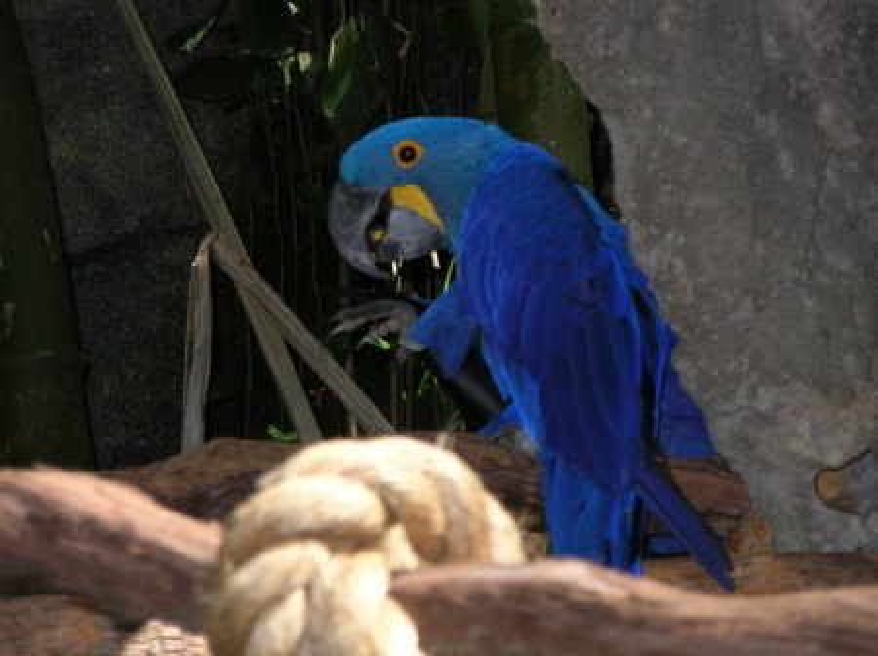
In camera coordinates, the wooden log at (x=498, y=473) has a depth of 2.0 m.
In camera coordinates, the green leaf at (x=359, y=71) has a depth of 2.9 m.
In camera coordinates, pixel (x=159, y=356) has a depth of 3.6 m.
In camera coordinates, pixel (x=55, y=524) has a depth of 1.4 m.
In camera coordinates, pixel (x=178, y=535) has a depth of 1.3 m.
